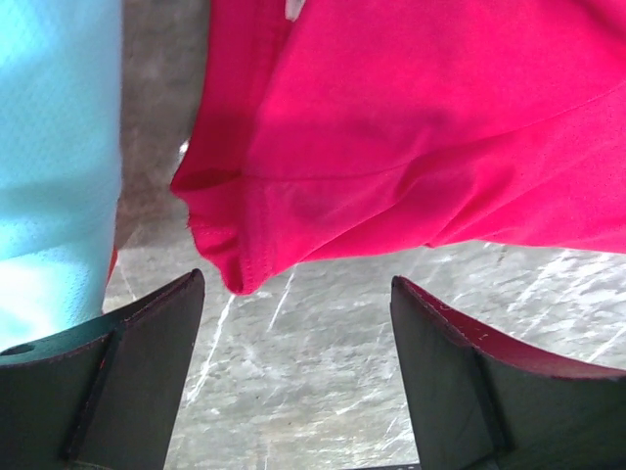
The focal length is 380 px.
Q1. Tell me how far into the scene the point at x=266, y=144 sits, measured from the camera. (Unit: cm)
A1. 16.2cm

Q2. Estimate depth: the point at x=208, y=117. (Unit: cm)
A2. 16.4cm

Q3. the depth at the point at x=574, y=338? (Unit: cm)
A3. 28.7cm

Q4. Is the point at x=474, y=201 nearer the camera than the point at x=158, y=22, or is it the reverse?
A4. the point at x=158, y=22

